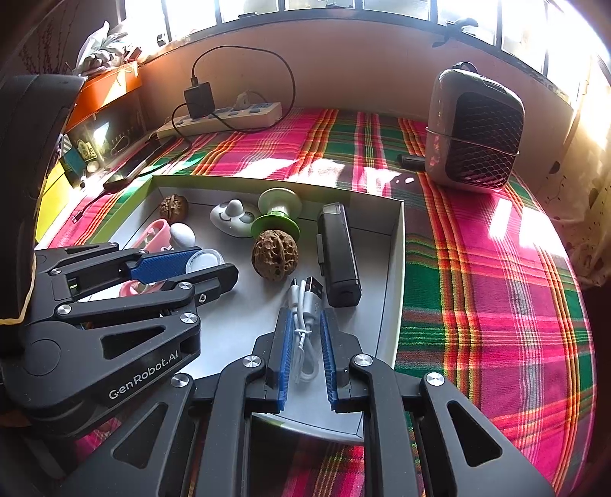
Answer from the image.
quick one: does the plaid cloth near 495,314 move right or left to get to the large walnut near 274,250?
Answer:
Left.
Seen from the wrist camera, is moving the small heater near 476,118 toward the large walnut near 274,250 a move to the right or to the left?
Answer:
Left.
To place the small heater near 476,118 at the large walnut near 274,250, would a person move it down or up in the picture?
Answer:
Down.
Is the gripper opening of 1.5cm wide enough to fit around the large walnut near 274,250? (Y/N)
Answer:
N.
